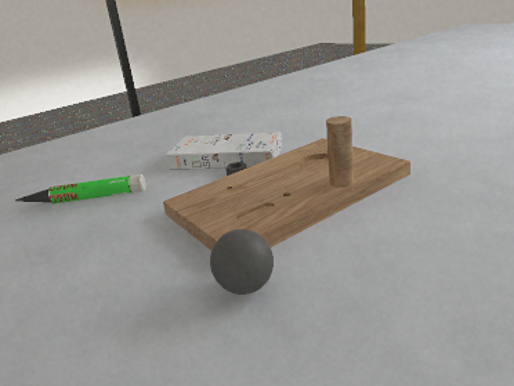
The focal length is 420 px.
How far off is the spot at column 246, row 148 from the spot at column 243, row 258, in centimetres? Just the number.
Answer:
22
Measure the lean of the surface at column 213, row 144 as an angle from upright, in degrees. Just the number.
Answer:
90
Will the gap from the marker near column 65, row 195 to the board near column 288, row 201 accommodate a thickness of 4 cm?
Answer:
Yes.
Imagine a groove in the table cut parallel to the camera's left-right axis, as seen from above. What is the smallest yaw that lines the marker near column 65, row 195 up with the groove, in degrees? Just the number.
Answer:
5
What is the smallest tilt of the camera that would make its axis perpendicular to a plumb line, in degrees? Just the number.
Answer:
26
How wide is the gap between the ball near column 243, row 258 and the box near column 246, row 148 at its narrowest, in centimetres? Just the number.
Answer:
17
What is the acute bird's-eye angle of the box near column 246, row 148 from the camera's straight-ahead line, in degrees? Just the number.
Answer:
75
